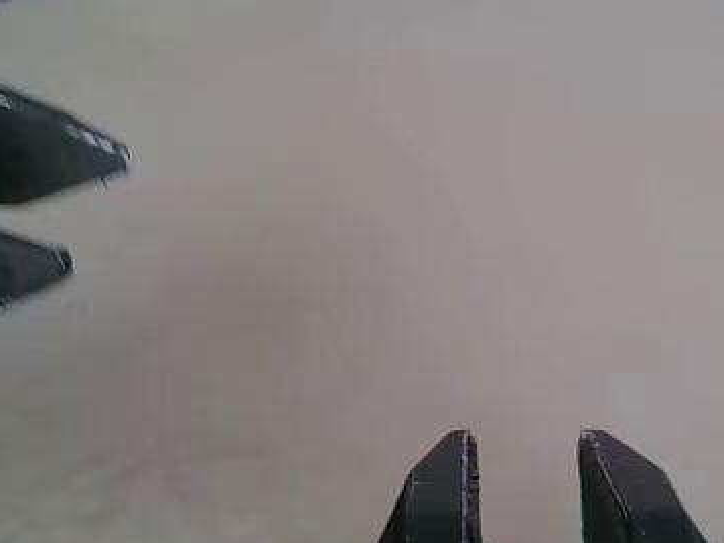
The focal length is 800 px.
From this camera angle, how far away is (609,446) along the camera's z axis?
0.089 m

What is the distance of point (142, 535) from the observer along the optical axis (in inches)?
7.68

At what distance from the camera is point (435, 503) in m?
0.079

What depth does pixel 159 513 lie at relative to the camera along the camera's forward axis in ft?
0.651

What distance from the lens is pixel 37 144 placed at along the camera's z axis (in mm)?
178
